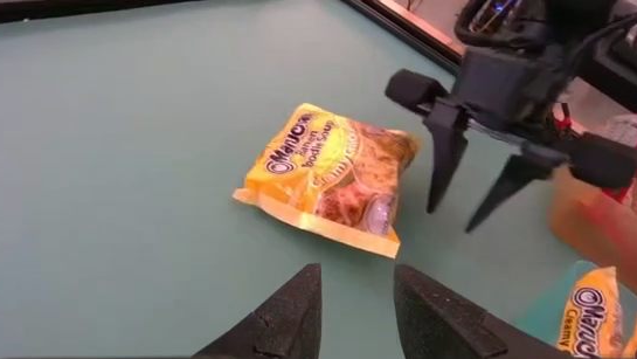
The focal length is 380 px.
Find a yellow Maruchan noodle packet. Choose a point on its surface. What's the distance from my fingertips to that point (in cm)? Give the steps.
Where the fingertips would meet: pixel (359, 280), depth ~ 11.0 cm
Yellow Maruchan noodle packet: pixel (323, 179), depth ~ 27.3 cm
Ahead = object depth - fingertip depth = 27.3 - 11.0 = 16.3 cm
Right of the fingertips ~ -1.1 cm
Down from the fingertips ~ -4.4 cm
Straight-line distance = sqrt(ahead**2 + right**2 + down**2) = sqrt(16.3**2 + (-1.1)**2 + (-4.4)**2) = 16.9 cm
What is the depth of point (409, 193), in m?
0.357
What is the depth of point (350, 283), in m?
0.269
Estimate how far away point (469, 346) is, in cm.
6.2
